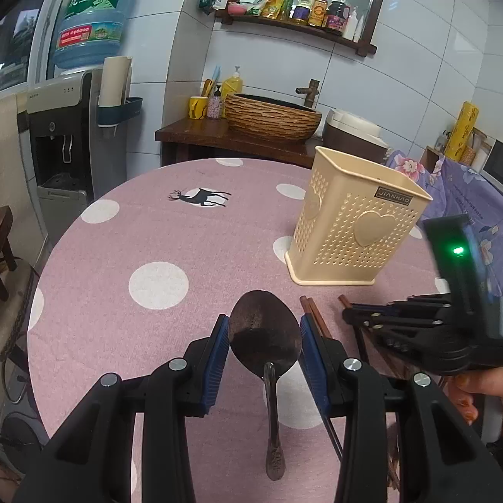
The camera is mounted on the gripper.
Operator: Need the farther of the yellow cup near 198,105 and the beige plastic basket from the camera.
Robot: The yellow cup is deeper.
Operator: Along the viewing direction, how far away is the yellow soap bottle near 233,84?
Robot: The yellow soap bottle near 233,84 sits about 88.0 centimetres away.
